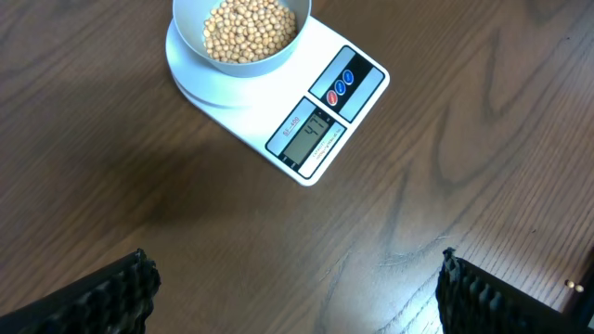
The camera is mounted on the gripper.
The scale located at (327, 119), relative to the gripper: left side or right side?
Right

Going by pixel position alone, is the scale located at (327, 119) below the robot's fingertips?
No

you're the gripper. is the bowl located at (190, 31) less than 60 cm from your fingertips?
Yes

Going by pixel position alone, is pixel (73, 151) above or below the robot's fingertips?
Above

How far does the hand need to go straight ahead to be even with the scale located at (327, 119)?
Around 22.6 cm

